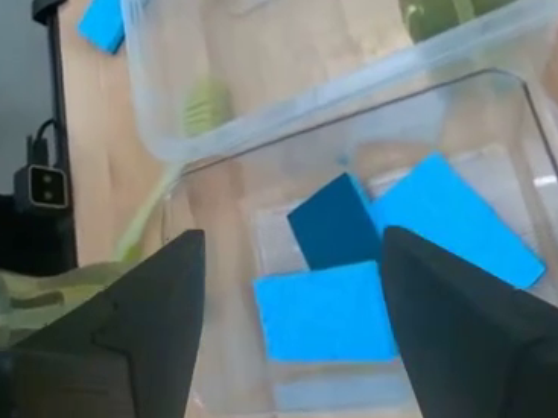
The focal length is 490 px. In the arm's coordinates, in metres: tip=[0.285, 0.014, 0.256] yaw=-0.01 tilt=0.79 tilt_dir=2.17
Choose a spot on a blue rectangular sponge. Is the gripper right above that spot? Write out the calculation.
Blue rectangular sponge: pixel (431, 204)
Where the gripper would land: (463, 282)
Offset right in the image ≈ -0.014 m
Offset up in the image ≈ 0.052 m
Image right, in the arm's axes = (cos(yaw), sin(yaw)) = (cos(-0.01), sin(-0.01)) = (1.000, -0.010)
Image up, in the arm's axes = (-sin(yaw), cos(yaw)) = (0.010, 1.000)
Move = offset right · image right + offset up · image up = -0.014 · (1.000, -0.010) + 0.052 · (0.010, 1.000) = (-0.013, 0.052) m
New position = tip + move = (0.285, 0.014) + (-0.013, 0.052) = (0.272, 0.066) m
Length of the move = √((-0.013)² + 0.052²) = 0.054 m
Lined up (within 0.02 m)? 0.054 ≥ 0.02, so no
